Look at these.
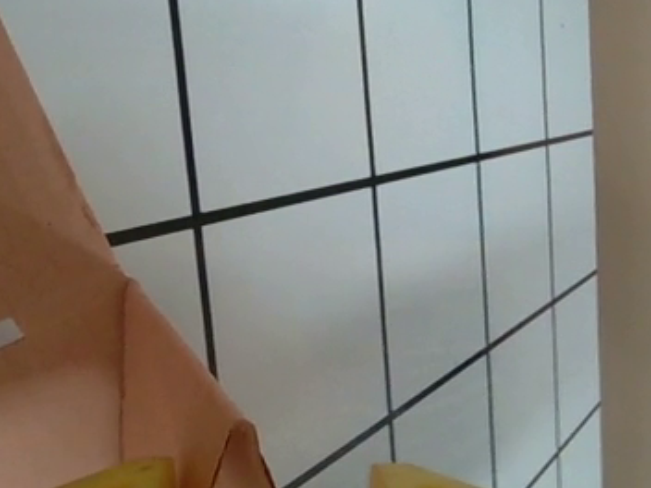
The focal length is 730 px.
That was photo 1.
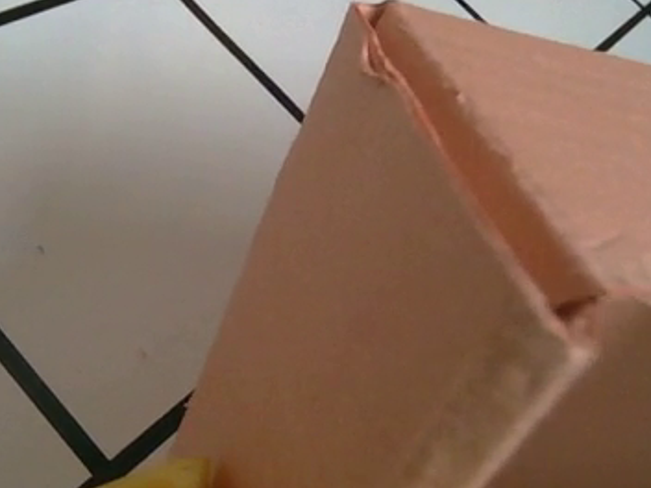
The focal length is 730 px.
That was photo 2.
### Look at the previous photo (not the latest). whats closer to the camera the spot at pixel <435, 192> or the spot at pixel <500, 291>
the spot at pixel <435, 192>

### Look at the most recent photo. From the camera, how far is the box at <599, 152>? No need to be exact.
6 cm

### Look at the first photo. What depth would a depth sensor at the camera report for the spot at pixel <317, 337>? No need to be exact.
27 cm

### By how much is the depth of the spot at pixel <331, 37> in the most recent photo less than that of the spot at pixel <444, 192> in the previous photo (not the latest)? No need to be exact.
13 cm

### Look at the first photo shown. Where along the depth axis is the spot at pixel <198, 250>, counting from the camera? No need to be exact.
22 cm

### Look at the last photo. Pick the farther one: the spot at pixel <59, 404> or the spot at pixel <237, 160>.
the spot at pixel <237, 160>

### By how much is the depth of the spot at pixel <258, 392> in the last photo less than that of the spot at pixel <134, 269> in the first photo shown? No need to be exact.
12 cm

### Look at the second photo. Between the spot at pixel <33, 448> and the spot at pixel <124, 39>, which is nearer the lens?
the spot at pixel <33, 448>

